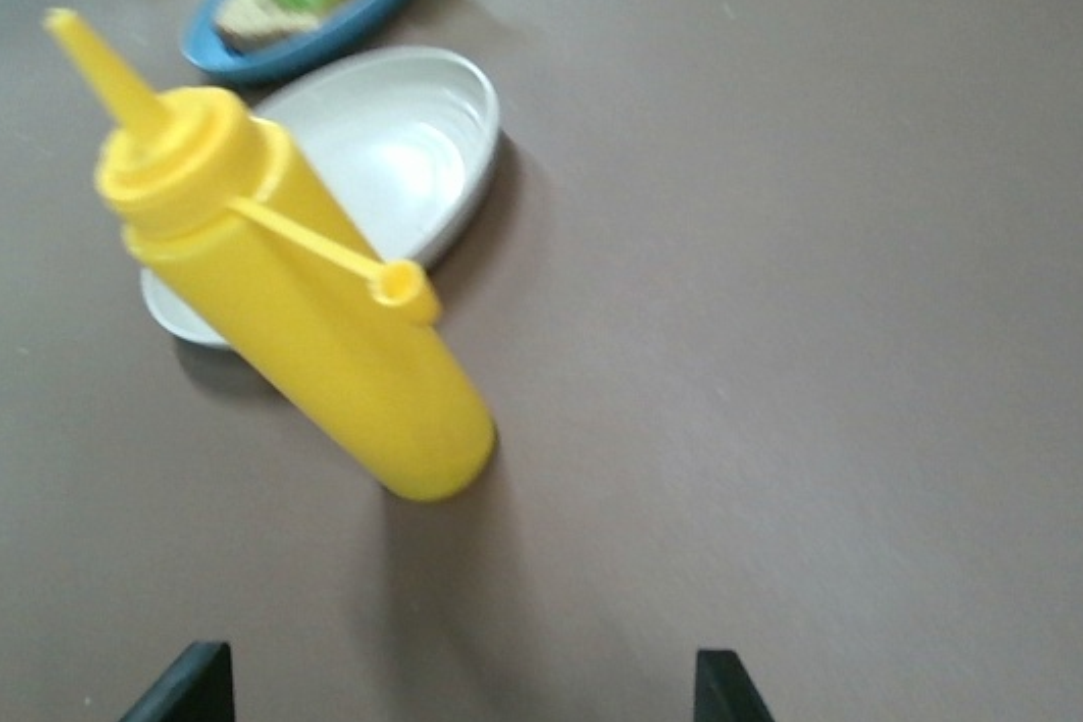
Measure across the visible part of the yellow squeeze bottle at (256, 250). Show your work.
Real size ≈ 4.5 cm
Edges: (198, 313), (322, 180)
Size in the image = √((322 - 198)² + (313 - 180)²) = 182 px
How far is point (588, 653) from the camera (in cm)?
22.7
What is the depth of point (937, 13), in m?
0.318
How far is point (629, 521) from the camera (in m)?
0.245
